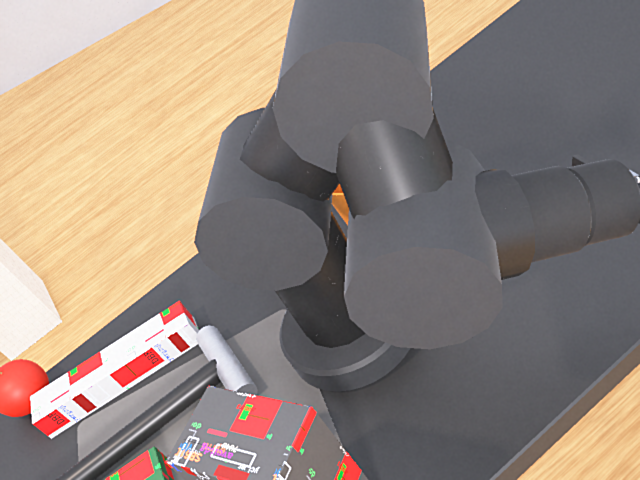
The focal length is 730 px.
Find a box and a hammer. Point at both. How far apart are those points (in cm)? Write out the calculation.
Box: pixel (114, 370), depth ~ 81.3 cm
Hammer: pixel (169, 406), depth ~ 75.7 cm
Gap across the image ~ 7.8 cm
Depth gap = 81.3 - 75.7 = 5.6 cm
Straight-line distance = sqrt(gap across the image**2 + depth gap**2) = sqrt(7.8**2 + 5.6**2) = 9.6 cm
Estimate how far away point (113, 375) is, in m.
0.816
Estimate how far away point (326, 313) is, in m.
0.667
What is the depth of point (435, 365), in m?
0.684
